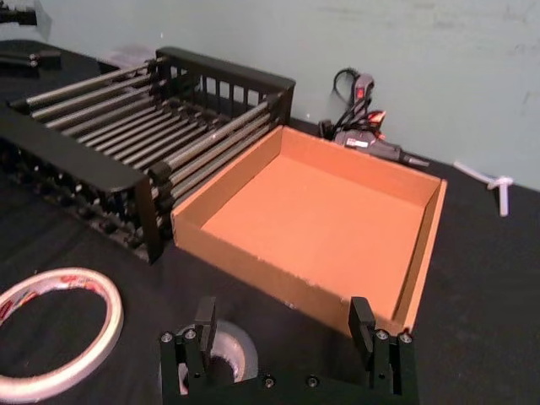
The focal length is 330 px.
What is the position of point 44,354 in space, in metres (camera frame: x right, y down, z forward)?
(-0.153, 0.099, 0.221)

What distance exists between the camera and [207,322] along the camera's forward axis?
16.5cm

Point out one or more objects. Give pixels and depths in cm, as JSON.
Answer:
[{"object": "silver tape", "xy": [233, 348], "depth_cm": 21.9}, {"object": "white tape", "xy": [110, 321], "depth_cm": 23.0}, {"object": "brown box", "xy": [312, 220], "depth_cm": 34.4}]

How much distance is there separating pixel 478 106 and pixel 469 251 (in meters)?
0.188

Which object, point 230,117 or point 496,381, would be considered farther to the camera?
point 230,117

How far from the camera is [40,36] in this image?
74.1 cm

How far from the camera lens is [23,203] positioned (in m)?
0.331

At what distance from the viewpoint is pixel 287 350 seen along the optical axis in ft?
0.776

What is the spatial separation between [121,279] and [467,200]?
38.4cm

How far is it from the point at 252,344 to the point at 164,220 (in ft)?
0.431

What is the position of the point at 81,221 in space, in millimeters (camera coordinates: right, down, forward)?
(-184, 14, 318)

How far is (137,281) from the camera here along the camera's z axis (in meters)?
0.271

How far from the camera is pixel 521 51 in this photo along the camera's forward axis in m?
0.352

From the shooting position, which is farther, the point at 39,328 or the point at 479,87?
the point at 479,87

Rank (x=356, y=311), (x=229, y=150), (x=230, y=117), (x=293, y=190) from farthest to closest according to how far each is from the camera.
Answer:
(x=230, y=117), (x=293, y=190), (x=229, y=150), (x=356, y=311)

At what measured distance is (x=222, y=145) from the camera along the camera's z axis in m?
0.321

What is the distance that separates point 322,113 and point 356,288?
30.7 centimetres

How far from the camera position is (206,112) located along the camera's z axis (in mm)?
474
